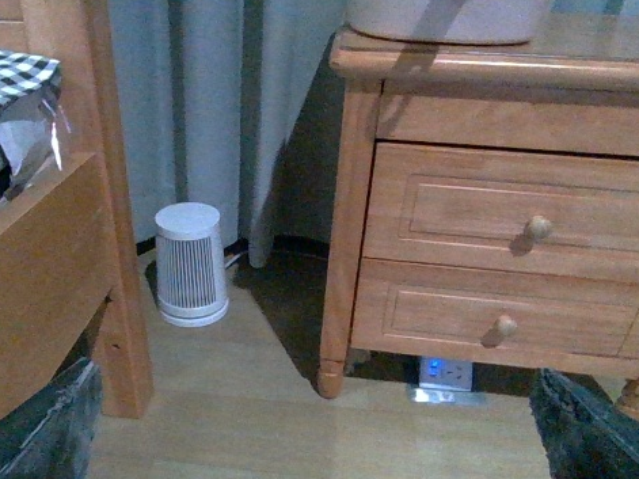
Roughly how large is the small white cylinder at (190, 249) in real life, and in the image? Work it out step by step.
Physical span ~ 21.3 cm
Endpoints: (189, 202), (193, 326)
Apparent span = sqrt((193 - 189)**2 + (326 - 202)**2) = 124 px
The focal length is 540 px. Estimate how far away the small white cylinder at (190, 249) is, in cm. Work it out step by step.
Distance = focal length * physical span / apparent span = 540 * 21.3 / 124 = 92.8 cm
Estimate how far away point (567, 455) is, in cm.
8.9
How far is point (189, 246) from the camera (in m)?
0.88
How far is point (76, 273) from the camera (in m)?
0.50
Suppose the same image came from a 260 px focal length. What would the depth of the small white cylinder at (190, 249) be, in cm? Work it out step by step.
Distance = focal length * physical span / apparent span = 260 * 21.3 / 124 = 44.7 cm
